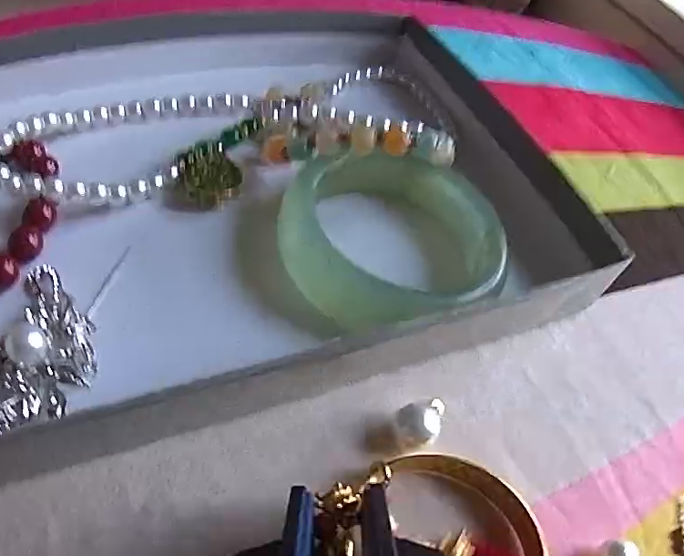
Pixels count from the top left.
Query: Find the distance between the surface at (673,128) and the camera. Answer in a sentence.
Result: From where the picture was taken, the surface at (673,128) is about 0.382 m away.
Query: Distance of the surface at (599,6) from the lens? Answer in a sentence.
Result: Seen from the camera, the surface at (599,6) lies at a depth of 0.532 m.
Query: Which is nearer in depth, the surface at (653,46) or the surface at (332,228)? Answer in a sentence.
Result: Between the surface at (653,46) and the surface at (332,228), the lens is nearest to the surface at (332,228).
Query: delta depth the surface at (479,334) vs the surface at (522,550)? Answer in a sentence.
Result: The camera's distance to the surface at (479,334) is greater than its distance to the surface at (522,550) by 0.032 m.
